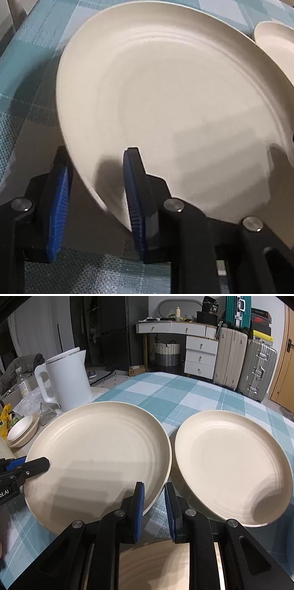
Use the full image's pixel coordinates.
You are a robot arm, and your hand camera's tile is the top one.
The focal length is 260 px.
Estimate depth: the large cream plate located at (172, 109).
(A) 6 cm (B) 11 cm (C) 20 cm (D) 36 cm
C
How far is the surface at (240, 209) away from the surface at (32, 278)?
(A) 25 cm (B) 14 cm
B
What's the camera depth reading for the surface at (45, 45)?
(A) 10 cm (B) 22 cm (C) 15 cm
B
Find the distance between the surface at (45, 45) and the large cream plate located at (172, 109).
(A) 9 cm (B) 14 cm
B
The surface at (76, 114) is how far from the camera?
(A) 15 cm (B) 22 cm
A
